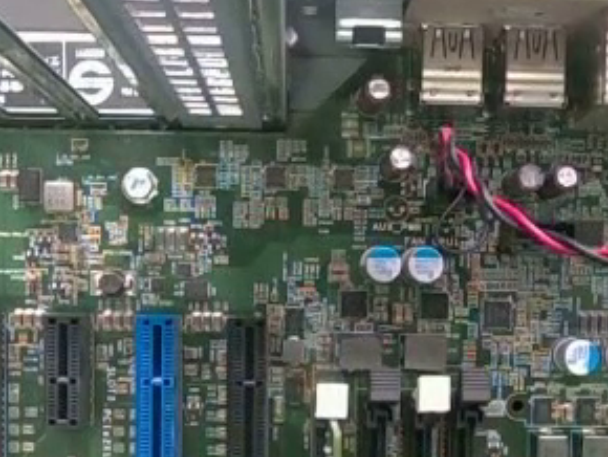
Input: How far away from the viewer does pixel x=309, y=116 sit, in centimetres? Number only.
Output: 19.5
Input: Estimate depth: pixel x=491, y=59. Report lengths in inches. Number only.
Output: 7.4
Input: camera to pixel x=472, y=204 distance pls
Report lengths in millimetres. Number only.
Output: 194
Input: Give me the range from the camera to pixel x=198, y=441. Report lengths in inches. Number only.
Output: 7.4
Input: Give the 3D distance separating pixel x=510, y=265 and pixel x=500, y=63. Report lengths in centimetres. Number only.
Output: 4.5
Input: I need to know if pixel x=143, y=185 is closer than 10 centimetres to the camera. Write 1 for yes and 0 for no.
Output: 0
